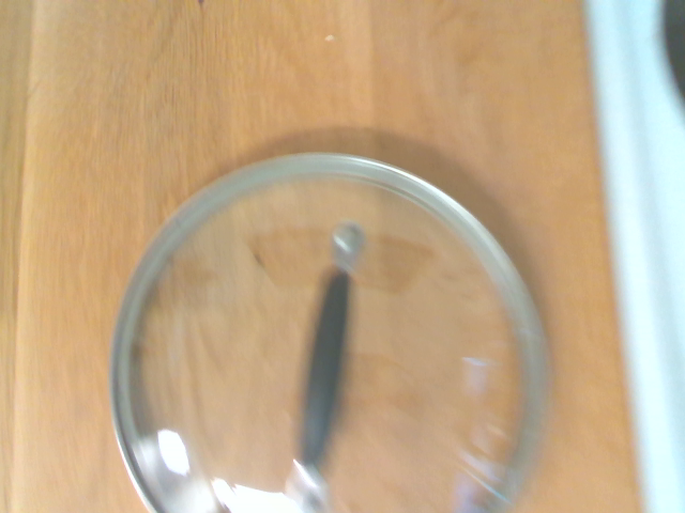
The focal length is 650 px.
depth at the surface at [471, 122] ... 29.5 centimeters.
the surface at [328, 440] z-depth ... 27.4 centimeters.
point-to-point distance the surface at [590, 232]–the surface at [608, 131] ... 4.9 centimeters.
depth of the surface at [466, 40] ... 30.1 centimeters.
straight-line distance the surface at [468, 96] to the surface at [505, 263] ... 7.8 centimeters.
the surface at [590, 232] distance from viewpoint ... 28.7 centimeters.
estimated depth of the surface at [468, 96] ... 29.7 centimeters.
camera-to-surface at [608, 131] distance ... 29.7 centimeters.
